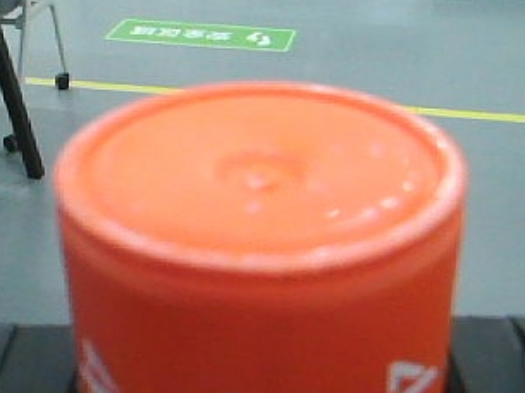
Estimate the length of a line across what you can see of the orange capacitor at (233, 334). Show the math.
True span ~ 3.7 cm
Edge pixels: (74, 334), (450, 334)
Span in the image = 450 - 74 = 376 px
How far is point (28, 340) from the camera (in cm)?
9.8
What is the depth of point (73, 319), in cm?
8.6
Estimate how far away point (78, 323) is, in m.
0.084
